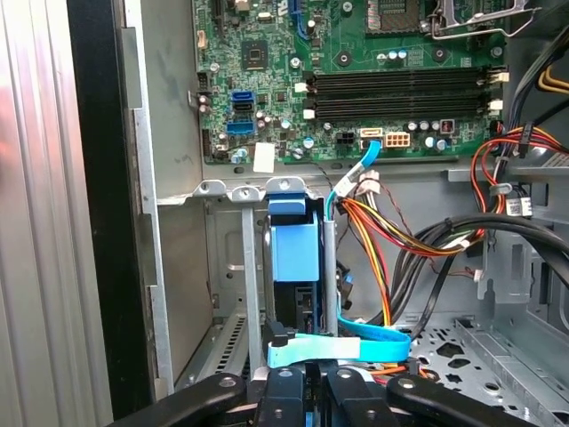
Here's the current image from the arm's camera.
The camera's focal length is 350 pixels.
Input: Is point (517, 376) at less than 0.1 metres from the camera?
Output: no
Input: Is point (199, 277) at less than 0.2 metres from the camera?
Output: no
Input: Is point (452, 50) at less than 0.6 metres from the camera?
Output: yes
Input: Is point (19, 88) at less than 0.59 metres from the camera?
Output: yes
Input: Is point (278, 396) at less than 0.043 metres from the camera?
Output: no
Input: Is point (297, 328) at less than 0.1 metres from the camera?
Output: no
